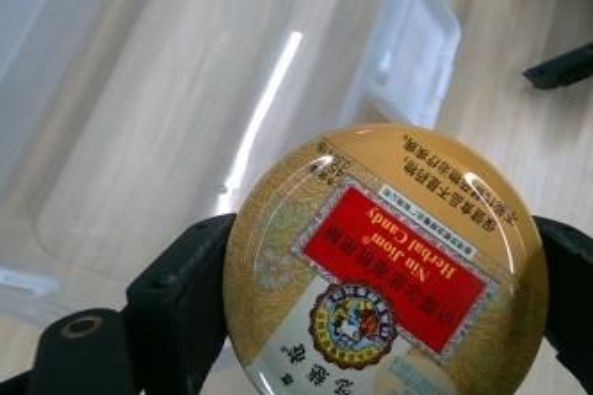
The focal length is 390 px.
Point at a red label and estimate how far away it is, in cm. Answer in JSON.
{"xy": [365, 246], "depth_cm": 7.9}
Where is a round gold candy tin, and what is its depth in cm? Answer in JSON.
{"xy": [387, 276], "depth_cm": 7.8}
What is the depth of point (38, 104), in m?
0.258
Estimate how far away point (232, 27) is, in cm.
27.0
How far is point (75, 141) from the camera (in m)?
0.252
